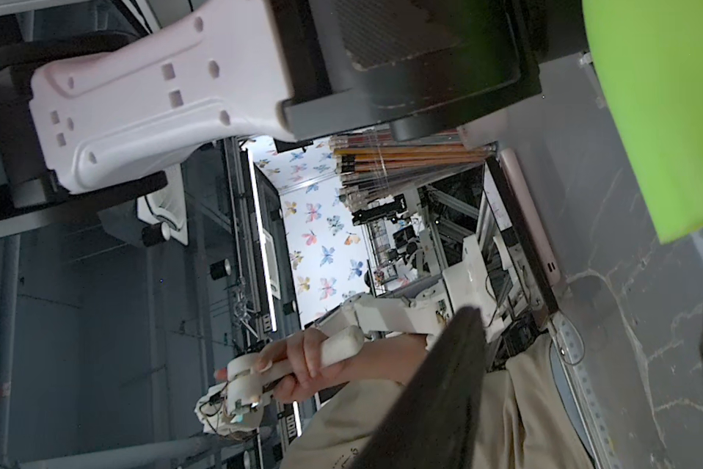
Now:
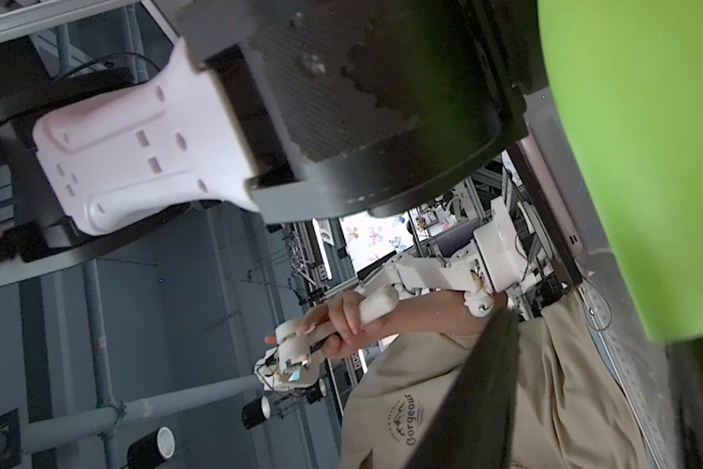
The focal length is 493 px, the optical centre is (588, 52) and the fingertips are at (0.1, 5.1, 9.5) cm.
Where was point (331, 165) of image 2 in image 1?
[376, 74]
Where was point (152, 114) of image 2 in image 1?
[185, 46]
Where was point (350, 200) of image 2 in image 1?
[389, 106]
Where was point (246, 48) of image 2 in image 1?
out of view
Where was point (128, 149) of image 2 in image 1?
[146, 85]
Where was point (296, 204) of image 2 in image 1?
[334, 115]
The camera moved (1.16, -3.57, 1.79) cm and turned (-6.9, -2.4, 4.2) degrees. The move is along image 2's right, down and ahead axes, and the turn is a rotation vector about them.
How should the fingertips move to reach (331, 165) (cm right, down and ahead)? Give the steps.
In image 1: (376, 74)
Lens distortion: small
With the camera's turn undone = (376, 74) rotated by (6.9, 2.4, -4.2) degrees = (400, 29)
Shift in y = 29 - 165 = -136 px
Pixels from centre = 29 - 52 = -23 px
Depth = (focal length * move down - pixels from centre * move ahead) / shift = (493 * (-3.57) - (-23) * 1.79) / (-136) = (-1760.01 - (-41.17)) / (-136) = -1718.84 / (-136) = 12.6 cm
Right of the camera ≈ -6.6 cm
Down from the camera ≈ 2.7 cm
Offset = (right, down, depth) - fingertips = (-6.6, 2.7, 12.6) - (0.1, 5.1, 9.5) = (-6.7, -2.4, 3.1) cm
Would the fingertips close on that exact spot? no
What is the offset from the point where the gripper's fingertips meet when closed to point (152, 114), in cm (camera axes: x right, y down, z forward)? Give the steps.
In image 1: (185, 46)
Lens distortion: small
With the camera's turn undone = (185, 46) rotated by (6.9, 2.4, -4.2) degrees = (215, 16)
Shift in y = 16 - 114 = -98 px
Pixels from centre = 16 - 52 = -36 px
Depth = (focal length * move down - pixels from centre * move ahead) / shift = (493 * (-3.57) - (-36) * 1.79) / (-98) = (-1760.01 - (-64.44)) / (-98) = -1695.57 / (-98) = 17.3 cm
Right of the camera = (x - centre x) * depth / focal length = (152 - 588) * 17.3 / 493 = -15.3 cm
Down from the camera = (y - centre y) * depth / focal length = (114 - 52) * 17.3 / 493 = 2.2 cm
Offset = (right, down, depth) - fingertips = (-15.3, 2.2, 17.3) - (0.1, 5.1, 9.5) = (-15.4, -2.9, 7.8) cm
Would the fingertips close on that exact spot? no
